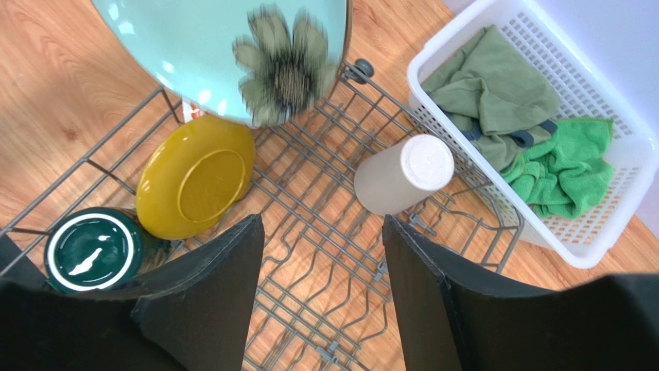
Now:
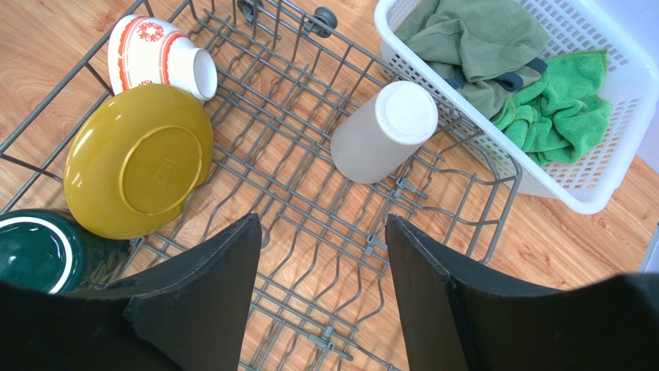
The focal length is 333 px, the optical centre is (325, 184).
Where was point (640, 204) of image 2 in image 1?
[636, 263]
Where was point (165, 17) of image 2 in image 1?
hidden
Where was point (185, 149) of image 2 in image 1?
[232, 169]
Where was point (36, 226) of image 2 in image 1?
[107, 223]
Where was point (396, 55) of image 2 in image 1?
[422, 106]
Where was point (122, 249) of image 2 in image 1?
[165, 248]
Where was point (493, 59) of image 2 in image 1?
[509, 117]
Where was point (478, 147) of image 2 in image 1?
[486, 195]
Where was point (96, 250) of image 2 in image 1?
[150, 248]
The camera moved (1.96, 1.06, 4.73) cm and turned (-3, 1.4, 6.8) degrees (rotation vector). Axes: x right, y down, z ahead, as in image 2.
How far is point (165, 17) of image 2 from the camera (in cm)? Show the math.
Match in image 1: hidden, so can't triangulate
Depth ≈ 40.7 cm
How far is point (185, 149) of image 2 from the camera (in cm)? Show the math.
Match in image 1: (232, 169)
Lens distortion: small
Corrected for the turn = (232, 169) rotated by (3, -1.4, -6.8) degrees = (221, 163)
Parallax in x = 221 - 185 = 36 px
Pixels from centre = 221 - 325 = -104 px
Depth = (focal length * move right - pixels from centre * move ahead) / parallax = (333 * 1.96 - (-104) * 4.73) / 36 = (652.68 - (-491.92)) / 36 = 1144.6 / 36 = 31.8 cm
